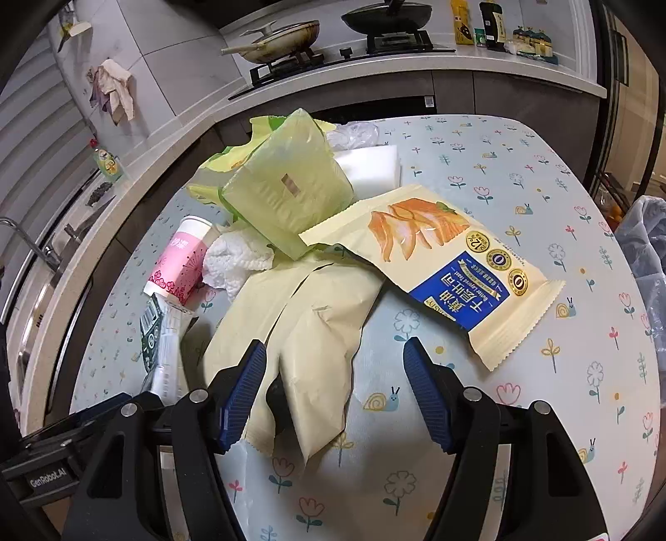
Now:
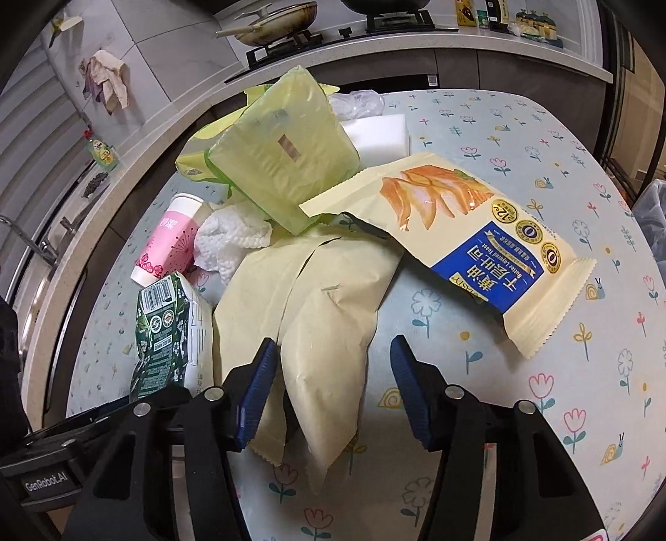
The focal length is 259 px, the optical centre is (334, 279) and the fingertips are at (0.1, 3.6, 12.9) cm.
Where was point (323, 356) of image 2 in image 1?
[312, 365]
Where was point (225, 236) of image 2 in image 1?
[232, 258]
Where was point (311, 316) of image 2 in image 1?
[303, 331]
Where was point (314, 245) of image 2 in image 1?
[309, 270]
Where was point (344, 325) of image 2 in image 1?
[331, 339]
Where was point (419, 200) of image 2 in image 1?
[401, 234]
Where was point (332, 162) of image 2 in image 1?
[328, 197]
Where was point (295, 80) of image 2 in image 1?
[297, 123]
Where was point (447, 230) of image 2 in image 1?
[424, 260]
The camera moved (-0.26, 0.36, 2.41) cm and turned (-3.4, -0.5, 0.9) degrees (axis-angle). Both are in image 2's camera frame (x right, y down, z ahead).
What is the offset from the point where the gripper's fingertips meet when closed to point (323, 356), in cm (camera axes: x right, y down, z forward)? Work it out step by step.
Match in image 1: (312, 365)
Lens distortion: small
Without the rotation = (312, 365) rotated by (3.4, 0.5, -0.9) degrees = (316, 349)
Disparity in x = 316 − 323 = -7 px, too small to triangulate
Depth ≈ 10.5 cm
Right of the camera = (x − centre x) × depth ÷ focal length = (323 − 334) × 10.5 ÷ 259 = -0.4 cm
Down from the camera = (y − centre y) × depth ÷ focal length = (356 − 279) × 10.5 ÷ 259 = 3.1 cm
From the fingertips = (right, down, depth) − fingertips = (-0.4, 3.1, 10.5) − (0.1, 3.6, 12.9) = (-0.5, -0.5, -2.4) cm
Would the fingertips close on that exact spot? maybe
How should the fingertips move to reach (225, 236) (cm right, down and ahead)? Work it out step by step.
Match in image 1: (232, 258)
Lens distortion: small
Without the rotation = (232, 258) rotated by (3.4, 0.5, -0.9) degrees = (234, 244)
Disparity in x = 234 − 225 = 9 px, too small to triangulate
Depth ≈ 16.5 cm
Right of the camera ≈ -7.5 cm
Down from the camera ≈ -3.0 cm
From the fingertips = (right, down, depth) − fingertips = (-7.5, -3.0, 16.5) − (0.1, 3.6, 12.9) = (-7.6, -6.6, 3.6) cm
Would the fingertips close on that exact spot? no
